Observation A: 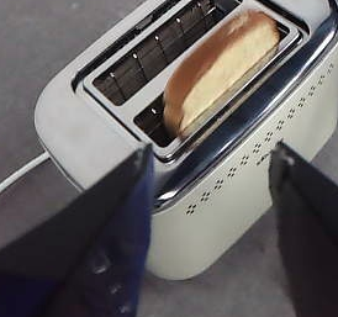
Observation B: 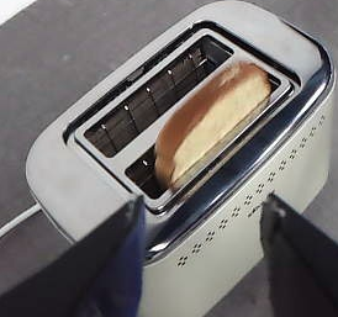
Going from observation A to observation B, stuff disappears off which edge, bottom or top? Bottom
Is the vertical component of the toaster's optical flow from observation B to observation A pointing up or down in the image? Up
